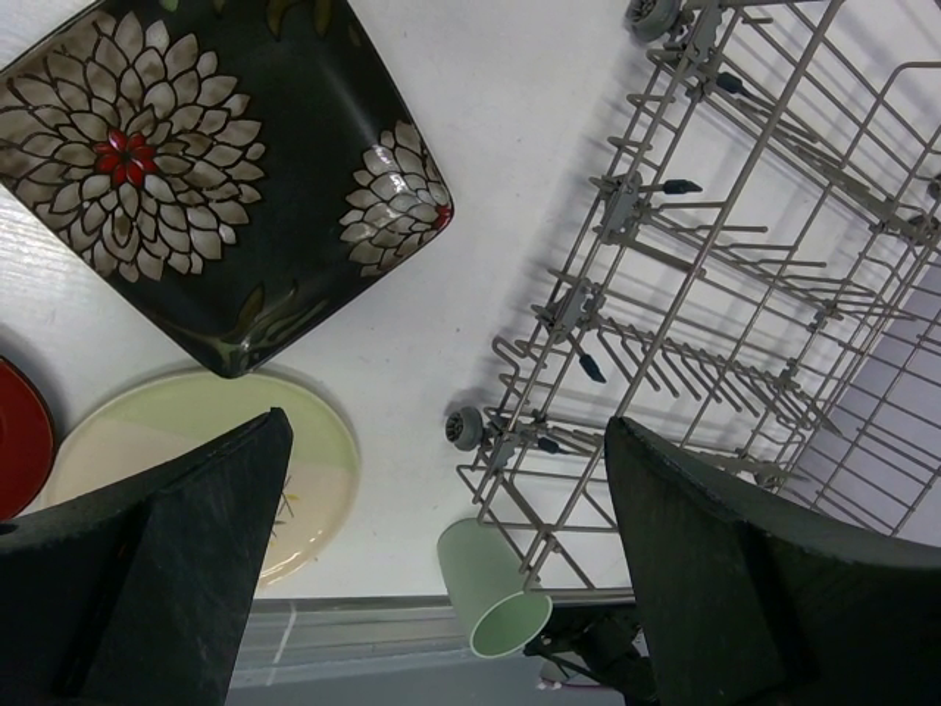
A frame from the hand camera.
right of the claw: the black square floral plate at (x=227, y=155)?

no

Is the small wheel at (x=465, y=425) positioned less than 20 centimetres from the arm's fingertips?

no

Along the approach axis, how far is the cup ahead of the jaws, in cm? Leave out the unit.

10.0

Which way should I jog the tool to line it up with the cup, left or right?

right

